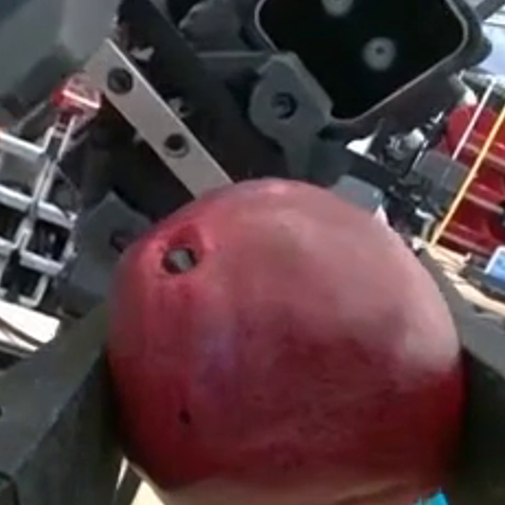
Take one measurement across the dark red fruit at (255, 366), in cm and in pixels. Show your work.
True size: about 4.1 cm
Opposite edges: (116, 392), (453, 330)
Apparent size = sqrt((453 - 116)^2 + (392 - 330)^2) = 343 px
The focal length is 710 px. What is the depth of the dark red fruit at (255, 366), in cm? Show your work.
Depth = focal length * true size / apparent size = 710 * 4.1 / 343 = 8.5 cm
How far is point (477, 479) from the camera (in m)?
0.08
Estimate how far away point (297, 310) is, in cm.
7.9
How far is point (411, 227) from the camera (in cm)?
291.7
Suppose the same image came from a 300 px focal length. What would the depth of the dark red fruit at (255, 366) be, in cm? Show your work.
Depth = focal length * true size / apparent size = 300 * 4.1 / 343 = 3.6 cm
